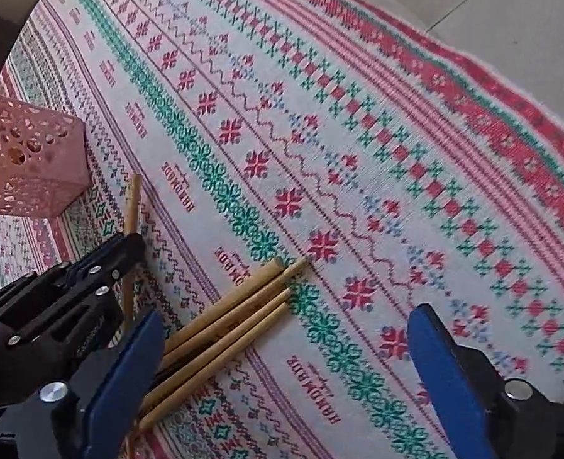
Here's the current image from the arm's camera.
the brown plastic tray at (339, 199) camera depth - No brown plastic tray in view
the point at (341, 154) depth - 17.9 cm
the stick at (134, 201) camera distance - 24.1 cm
